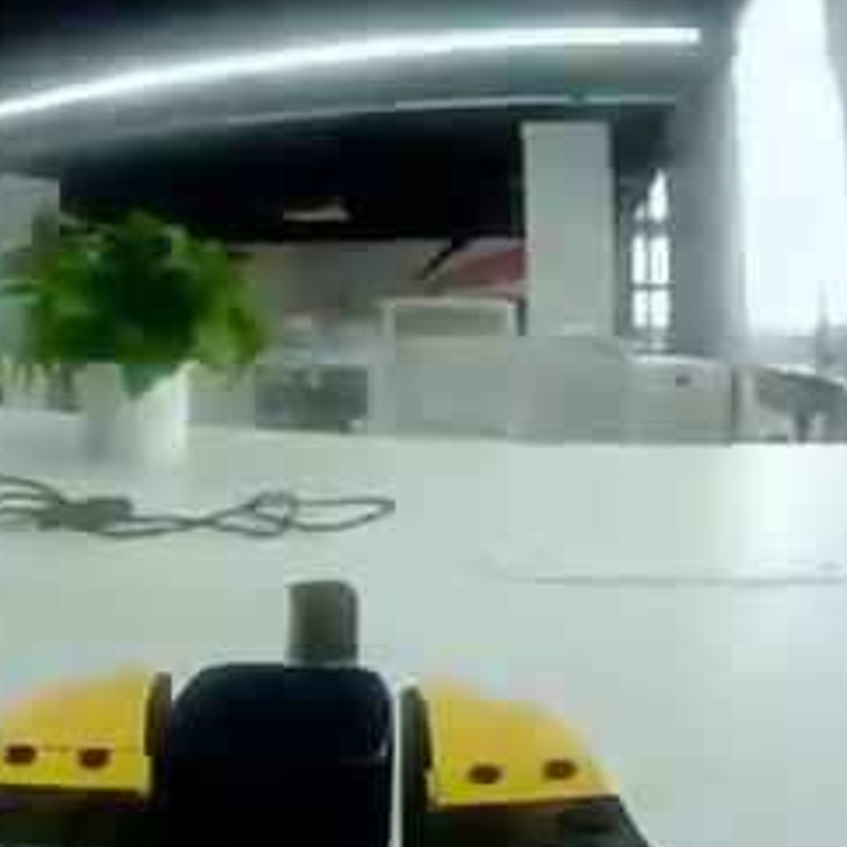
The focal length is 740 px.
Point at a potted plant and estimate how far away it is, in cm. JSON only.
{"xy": [131, 306], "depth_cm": 85.0}
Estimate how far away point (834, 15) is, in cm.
215.1
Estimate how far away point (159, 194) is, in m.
5.11
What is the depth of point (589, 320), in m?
4.92
